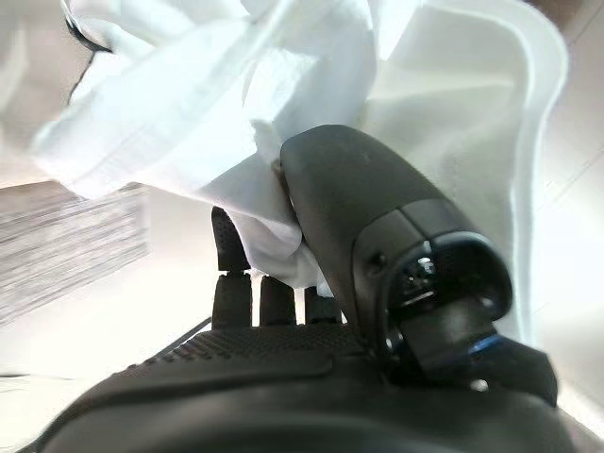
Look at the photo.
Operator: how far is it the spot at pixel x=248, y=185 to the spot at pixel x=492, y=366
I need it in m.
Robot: 0.081 meters
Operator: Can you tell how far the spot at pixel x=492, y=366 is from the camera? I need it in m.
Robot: 0.046 meters
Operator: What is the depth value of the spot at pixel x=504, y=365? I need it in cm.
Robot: 4.6 centimeters
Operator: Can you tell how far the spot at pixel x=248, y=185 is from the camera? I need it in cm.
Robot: 10.0 centimeters
